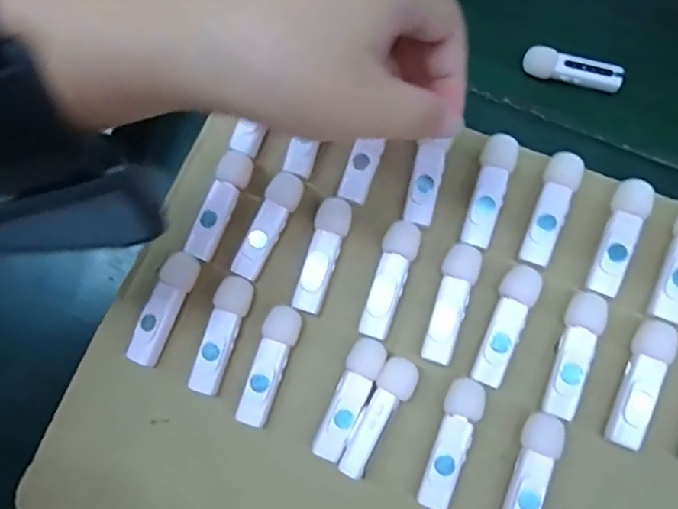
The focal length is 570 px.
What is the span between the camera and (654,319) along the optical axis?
28.7 centimetres

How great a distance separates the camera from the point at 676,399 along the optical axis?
11.26 inches

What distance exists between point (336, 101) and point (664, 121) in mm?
314

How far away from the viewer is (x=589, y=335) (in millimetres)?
287

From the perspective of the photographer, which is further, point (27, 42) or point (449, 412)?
point (449, 412)

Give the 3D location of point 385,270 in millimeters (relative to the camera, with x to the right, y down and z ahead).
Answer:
(25, 9, 306)

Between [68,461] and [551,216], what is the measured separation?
29.4 centimetres

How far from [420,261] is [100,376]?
0.629 ft

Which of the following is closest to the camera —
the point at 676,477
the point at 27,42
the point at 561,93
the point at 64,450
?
the point at 27,42

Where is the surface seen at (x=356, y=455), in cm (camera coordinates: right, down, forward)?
(0.9, 10.1, 28.5)

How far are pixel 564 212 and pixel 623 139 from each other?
0.123m

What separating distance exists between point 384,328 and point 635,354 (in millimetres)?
127

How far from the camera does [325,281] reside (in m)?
0.311

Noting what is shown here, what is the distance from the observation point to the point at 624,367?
0.291 m

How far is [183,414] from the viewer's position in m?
0.313

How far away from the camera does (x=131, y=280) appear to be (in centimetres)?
33.3

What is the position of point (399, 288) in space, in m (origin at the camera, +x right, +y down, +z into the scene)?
(0.033, 0.018, 0.305)

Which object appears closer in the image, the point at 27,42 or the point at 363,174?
the point at 27,42

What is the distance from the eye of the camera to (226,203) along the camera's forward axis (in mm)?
327

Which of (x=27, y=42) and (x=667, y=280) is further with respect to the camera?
(x=667, y=280)

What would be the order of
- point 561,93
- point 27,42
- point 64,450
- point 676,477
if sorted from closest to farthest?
point 27,42 < point 676,477 < point 64,450 < point 561,93

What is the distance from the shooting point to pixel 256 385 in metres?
0.296

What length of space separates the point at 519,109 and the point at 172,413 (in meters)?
0.300
